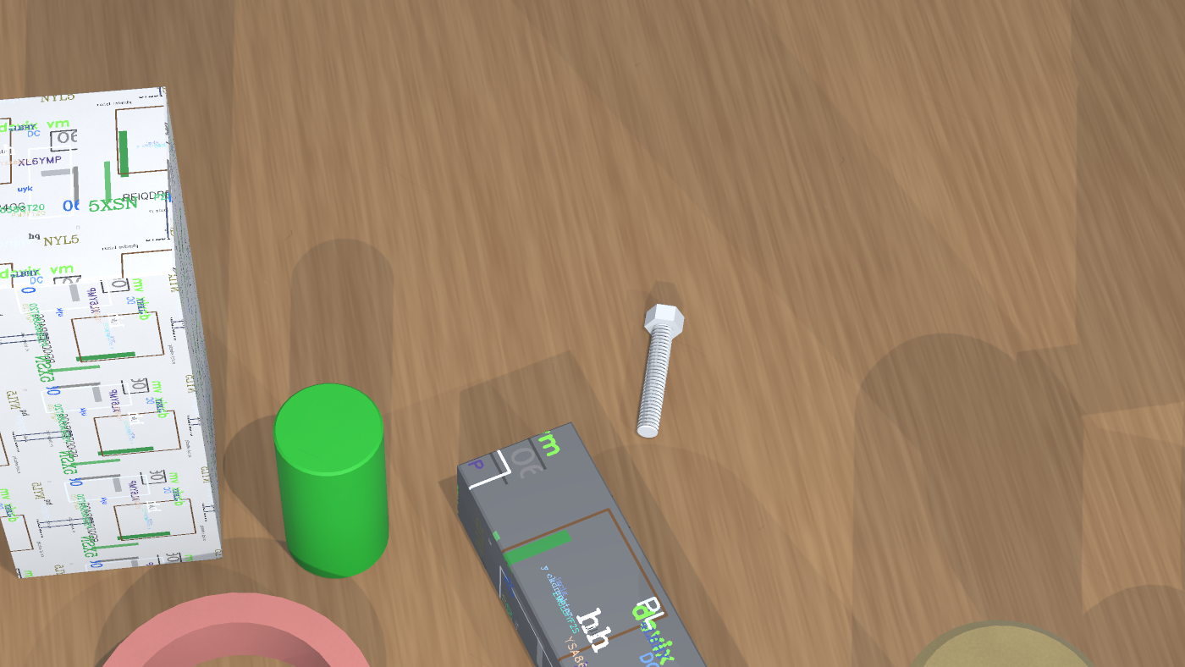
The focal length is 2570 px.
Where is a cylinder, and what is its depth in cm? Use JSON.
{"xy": [332, 479], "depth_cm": 85.3}
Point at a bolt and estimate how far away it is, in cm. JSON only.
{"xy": [657, 366], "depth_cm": 95.4}
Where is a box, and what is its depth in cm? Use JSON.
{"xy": [100, 341], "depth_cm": 79.3}
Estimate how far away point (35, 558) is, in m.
0.894
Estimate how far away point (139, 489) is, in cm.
86.7
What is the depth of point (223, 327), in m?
0.969
